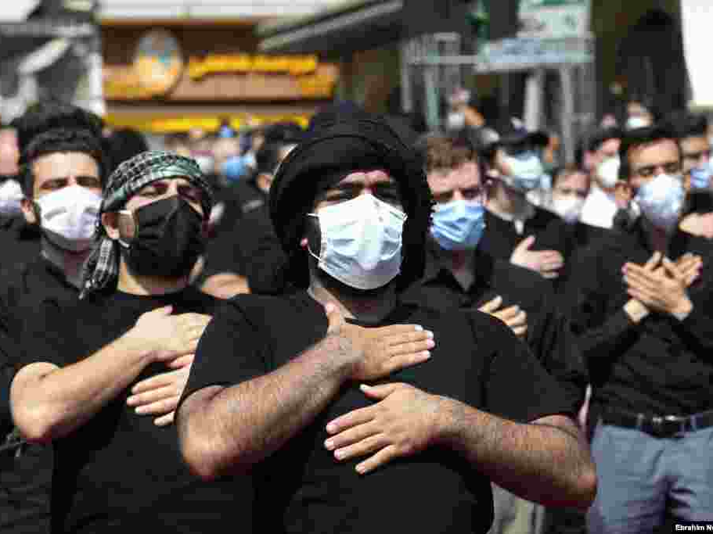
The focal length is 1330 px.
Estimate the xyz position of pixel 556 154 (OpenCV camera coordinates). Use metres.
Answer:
(2.05, -1.16, 13.65)

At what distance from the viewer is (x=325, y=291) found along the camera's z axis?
10.6 ft

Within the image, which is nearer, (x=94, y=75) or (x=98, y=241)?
(x=98, y=241)

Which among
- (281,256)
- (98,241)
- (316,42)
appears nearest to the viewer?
(98,241)

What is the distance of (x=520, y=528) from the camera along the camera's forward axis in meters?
5.60

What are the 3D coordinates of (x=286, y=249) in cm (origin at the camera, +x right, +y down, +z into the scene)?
(-18, -4, 335)

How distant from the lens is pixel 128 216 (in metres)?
4.11

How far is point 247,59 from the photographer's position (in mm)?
35741

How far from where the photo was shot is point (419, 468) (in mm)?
2901

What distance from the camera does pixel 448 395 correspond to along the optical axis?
300 cm

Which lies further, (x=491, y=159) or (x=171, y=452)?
(x=491, y=159)

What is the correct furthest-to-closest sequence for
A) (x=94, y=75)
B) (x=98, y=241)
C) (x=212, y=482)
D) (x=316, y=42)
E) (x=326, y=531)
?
(x=94, y=75) > (x=316, y=42) > (x=98, y=241) > (x=212, y=482) > (x=326, y=531)

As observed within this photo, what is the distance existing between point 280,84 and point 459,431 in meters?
33.6

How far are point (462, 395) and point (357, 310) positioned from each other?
349 mm

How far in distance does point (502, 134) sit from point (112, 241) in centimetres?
444

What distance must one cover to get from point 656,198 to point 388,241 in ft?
10.0

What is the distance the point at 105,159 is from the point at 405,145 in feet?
6.82

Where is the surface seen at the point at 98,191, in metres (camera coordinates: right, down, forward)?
(-0.95, -0.28, 4.88)

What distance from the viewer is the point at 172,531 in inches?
139

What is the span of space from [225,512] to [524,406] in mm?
911

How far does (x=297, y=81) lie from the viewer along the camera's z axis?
35495 mm

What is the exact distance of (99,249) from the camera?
13.6 ft

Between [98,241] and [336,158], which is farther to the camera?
[98,241]
